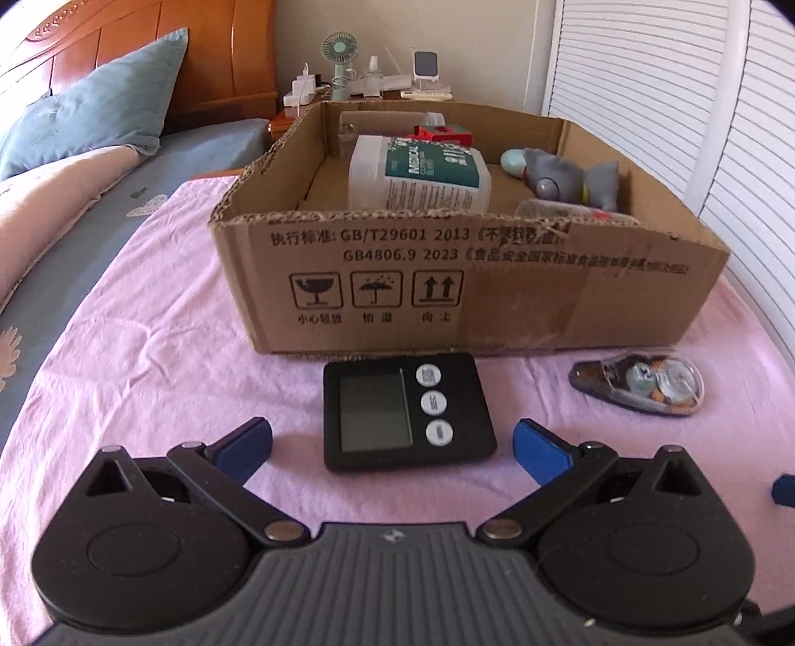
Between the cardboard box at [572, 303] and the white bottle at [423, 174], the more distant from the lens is the white bottle.
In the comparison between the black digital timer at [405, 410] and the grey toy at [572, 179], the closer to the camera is the black digital timer.
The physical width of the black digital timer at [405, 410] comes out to 7 centimeters.
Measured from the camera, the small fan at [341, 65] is 80 centimeters away.
